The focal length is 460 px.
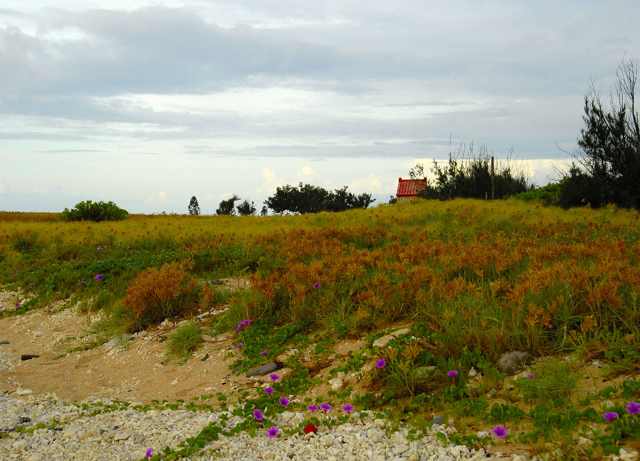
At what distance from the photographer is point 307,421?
3.05 m

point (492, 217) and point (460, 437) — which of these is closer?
point (460, 437)

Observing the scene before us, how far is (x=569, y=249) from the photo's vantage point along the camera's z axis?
5.35 meters

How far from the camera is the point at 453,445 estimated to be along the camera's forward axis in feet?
8.75

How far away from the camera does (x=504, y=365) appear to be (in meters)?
3.31

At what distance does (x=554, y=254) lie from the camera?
495cm

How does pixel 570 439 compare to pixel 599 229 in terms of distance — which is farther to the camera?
pixel 599 229

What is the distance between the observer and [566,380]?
289cm

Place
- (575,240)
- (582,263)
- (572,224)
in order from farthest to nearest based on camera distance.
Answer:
(572,224)
(575,240)
(582,263)

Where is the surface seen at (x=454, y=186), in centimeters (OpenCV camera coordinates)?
(682, -223, 2334)

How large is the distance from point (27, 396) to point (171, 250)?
16.9ft

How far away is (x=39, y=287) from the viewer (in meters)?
7.75

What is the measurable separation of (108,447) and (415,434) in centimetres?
194

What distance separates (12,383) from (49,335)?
1.55 metres

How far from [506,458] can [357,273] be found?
8.90ft

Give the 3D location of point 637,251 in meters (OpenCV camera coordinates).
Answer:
(3.50, 0.23, 5.07)

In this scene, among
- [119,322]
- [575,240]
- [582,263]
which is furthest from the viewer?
[575,240]

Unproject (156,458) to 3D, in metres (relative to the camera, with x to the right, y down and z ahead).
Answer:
(-0.94, 1.32, 2.66)

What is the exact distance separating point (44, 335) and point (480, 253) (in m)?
5.65

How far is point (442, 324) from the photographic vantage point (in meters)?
3.71

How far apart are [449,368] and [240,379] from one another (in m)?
1.83

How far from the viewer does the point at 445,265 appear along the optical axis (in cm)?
482
